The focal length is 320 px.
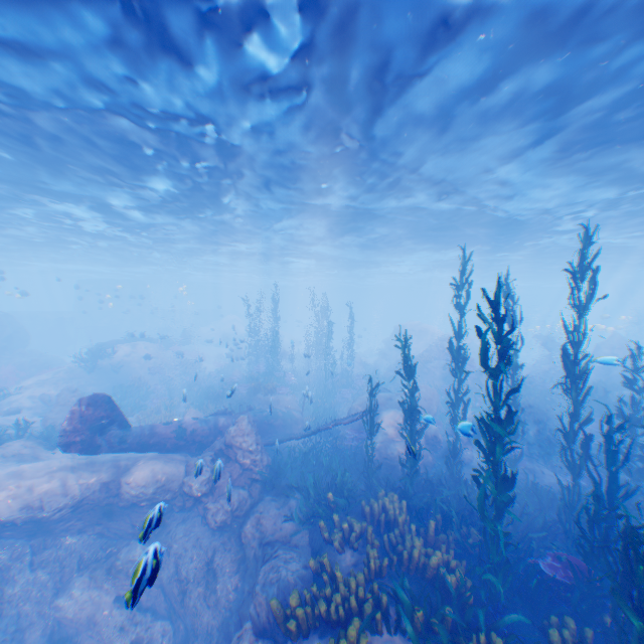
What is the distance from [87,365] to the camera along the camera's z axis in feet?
78.1

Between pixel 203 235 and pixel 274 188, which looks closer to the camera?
pixel 274 188

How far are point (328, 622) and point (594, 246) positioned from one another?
117 ft

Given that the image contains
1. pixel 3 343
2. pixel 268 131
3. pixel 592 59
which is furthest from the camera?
pixel 3 343

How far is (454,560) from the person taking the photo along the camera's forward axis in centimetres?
685

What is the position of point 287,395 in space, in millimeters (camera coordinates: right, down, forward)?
(-2207, 4701, 20469)

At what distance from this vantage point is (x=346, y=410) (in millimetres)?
19922

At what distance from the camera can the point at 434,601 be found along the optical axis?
6.48 meters

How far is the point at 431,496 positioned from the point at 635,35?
1279 cm

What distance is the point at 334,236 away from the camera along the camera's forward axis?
26.9 meters

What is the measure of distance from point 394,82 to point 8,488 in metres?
17.1

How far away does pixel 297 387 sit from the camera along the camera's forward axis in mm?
24125

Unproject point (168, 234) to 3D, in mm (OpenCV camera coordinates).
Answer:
(-12904, -7320, 27078)

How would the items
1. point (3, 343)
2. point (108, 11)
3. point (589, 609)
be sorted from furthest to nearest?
point (3, 343)
point (108, 11)
point (589, 609)

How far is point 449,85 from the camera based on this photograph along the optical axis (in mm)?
8906

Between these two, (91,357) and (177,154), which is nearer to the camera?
(177,154)

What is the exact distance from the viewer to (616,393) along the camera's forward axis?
19.4 m

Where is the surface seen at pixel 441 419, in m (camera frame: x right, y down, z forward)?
(7.37, 6.00, 19.91)

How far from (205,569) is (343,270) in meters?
41.1

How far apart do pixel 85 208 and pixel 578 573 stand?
89.9ft

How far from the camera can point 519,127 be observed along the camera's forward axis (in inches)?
428

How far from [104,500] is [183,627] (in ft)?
16.2

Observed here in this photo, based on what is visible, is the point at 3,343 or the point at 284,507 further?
the point at 3,343
